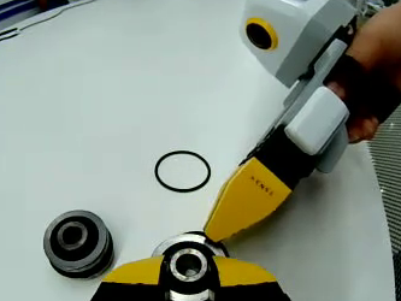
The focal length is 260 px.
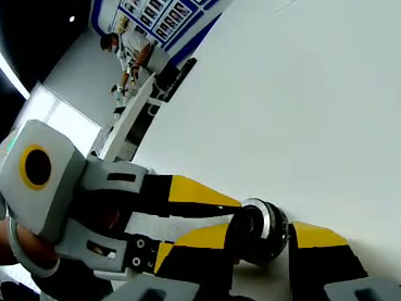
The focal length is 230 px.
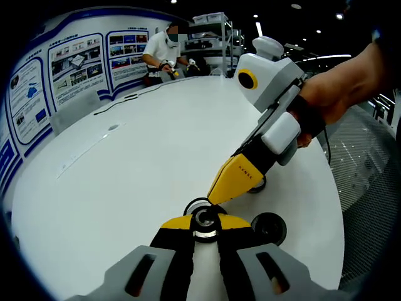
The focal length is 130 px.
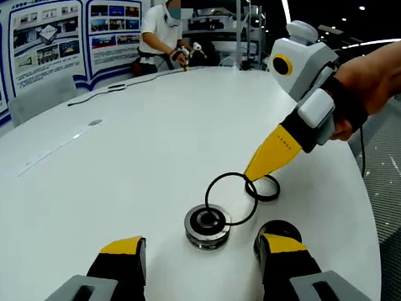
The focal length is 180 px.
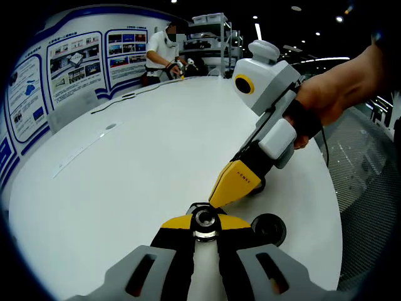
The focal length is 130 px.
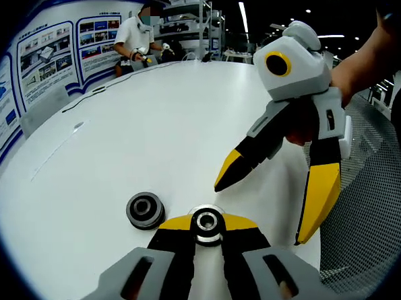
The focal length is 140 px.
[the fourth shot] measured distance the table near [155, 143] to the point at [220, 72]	104.5 cm
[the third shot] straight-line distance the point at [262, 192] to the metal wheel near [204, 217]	8.9 cm
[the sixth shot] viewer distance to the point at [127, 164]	20.7 cm
